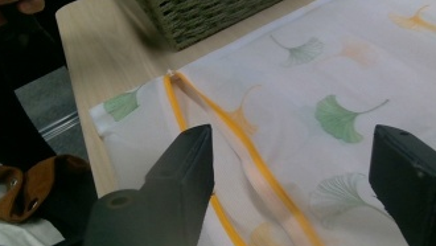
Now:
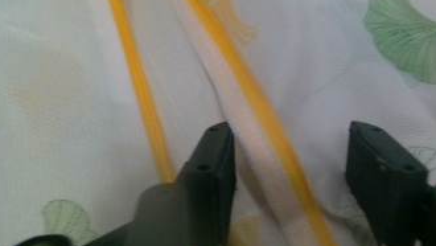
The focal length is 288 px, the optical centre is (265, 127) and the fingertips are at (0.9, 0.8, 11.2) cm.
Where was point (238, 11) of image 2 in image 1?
[247, 119]
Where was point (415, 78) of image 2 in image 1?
[343, 141]
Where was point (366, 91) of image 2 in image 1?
[318, 151]
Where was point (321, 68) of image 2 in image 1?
[293, 142]
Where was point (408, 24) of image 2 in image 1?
[338, 114]
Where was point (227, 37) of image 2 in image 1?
[242, 132]
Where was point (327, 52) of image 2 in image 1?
[296, 134]
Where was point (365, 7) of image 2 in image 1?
[314, 109]
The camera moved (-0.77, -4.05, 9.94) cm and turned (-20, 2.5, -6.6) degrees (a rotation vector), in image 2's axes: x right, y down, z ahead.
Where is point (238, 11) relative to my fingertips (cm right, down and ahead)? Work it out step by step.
Same point in image 1: (247, 119)
Lens distortion: small
With the camera's turn undone = (247, 119) rotated by (20, -2.5, 6.6) degrees = (240, 10)
Shift in x = 240 - 238 = 2 px, too small to triangulate
Depth by eye ≈ 13.5 cm
Right of the camera = (x - centre x) * depth / focal length = (238 - 265) * 13.5 / 288 = -1.3 cm
Down from the camera = (y - centre y) * depth / focal length = (11 - 127) * 13.5 / 288 = -5.4 cm
Offset = (right, down, depth) - fingertips = (-1.3, -5.4, 13.5) - (0.9, 0.8, 11.2) = (-2.2, -6.2, 2.3) cm
If I closed now, would that point be between the fingertips? no
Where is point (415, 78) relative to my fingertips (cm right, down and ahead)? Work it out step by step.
Same point in image 1: (343, 141)
Lens distortion: small
With the camera's turn undone = (343, 141) rotated by (20, -2.5, 6.6) degrees = (336, 47)
Shift in x = 336 - 415 = -79 px
Pixels from centre = 336 - 265 = 71 px
Depth = (focal length * move right - pixels from centre * move ahead) / shift = (288 * (-0.77) - 71 * 9.94) / (-79) = (-221.76 - 705.74) / (-79) = -927.5 / (-79) = 11.7 cm
Right of the camera = (x - centre x) * depth / focal length = (415 - 265) * 11.7 / 288 = 6.1 cm
Down from the camera = (y - centre y) * depth / focal length = (78 - 127) * 11.7 / 288 = -2.0 cm
Offset = (right, down, depth) - fingertips = (6.1, -2.0, 11.7) - (0.9, 0.8, 11.2) = (5.2, -2.8, 0.5) cm
If I closed now, would that point be between the fingertips? no
